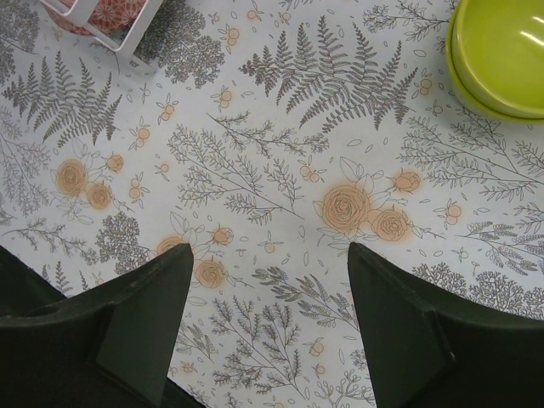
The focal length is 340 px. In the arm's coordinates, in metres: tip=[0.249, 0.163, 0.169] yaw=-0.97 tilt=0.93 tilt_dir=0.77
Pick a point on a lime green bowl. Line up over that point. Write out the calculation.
Lime green bowl: pixel (497, 37)
Where the gripper would land: (310, 236)
Offset right in the picture ≈ 0.141 m
Offset up in the picture ≈ 0.144 m
Picture right, in the arm's axes = (cos(yaw), sin(yaw)) = (cos(-0.97), sin(-0.97)) = (0.565, -0.825)
Picture up, in the arm's axes = (-sin(yaw), cos(yaw)) = (0.825, 0.565)
Move = offset right × picture right + offset up × picture up = 0.141 × (0.565, -0.825) + 0.144 × (0.825, 0.565) = (0.198, -0.035) m
Goal = tip + move = (0.249, 0.163) + (0.198, -0.035) = (0.447, 0.128) m
Distance to move = √(0.198² + (-0.035)²) = 0.201 m
Lined up to begin with (within 0.02 m)? 0.201 ≥ 0.02, so no
